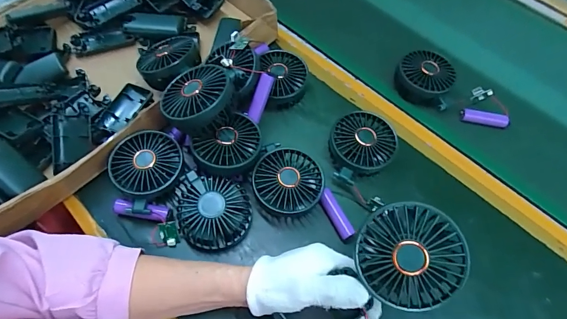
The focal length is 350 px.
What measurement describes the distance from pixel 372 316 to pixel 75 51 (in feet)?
1.814

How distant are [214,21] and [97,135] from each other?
0.271 m

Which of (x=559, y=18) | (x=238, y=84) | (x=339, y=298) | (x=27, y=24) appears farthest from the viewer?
(x=559, y=18)

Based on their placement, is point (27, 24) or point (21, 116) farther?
point (27, 24)

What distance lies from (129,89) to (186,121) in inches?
5.80

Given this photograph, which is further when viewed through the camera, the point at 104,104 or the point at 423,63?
the point at 423,63

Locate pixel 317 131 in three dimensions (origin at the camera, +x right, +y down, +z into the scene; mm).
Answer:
(49, -40, 504)

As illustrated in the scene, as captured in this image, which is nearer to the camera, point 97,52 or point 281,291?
point 281,291

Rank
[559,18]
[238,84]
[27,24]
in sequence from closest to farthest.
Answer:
[238,84], [27,24], [559,18]

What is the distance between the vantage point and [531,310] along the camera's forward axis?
1.395 ft

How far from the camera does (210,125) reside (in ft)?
1.326

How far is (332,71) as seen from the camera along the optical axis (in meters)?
0.569

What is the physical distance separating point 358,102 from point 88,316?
43.4 cm

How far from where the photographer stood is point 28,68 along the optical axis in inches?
18.72

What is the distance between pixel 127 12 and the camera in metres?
0.546

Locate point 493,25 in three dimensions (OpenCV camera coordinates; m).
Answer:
(0.409, -0.262, 0.694)

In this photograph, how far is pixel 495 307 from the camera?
1.383 feet

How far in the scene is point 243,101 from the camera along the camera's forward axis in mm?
469

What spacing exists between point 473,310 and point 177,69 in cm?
47.0

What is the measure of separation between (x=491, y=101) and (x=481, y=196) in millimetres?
158

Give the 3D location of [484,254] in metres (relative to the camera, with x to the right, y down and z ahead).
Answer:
(0.252, 0.119, 0.451)

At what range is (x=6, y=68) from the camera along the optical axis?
467 millimetres

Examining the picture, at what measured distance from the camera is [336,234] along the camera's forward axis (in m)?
0.433
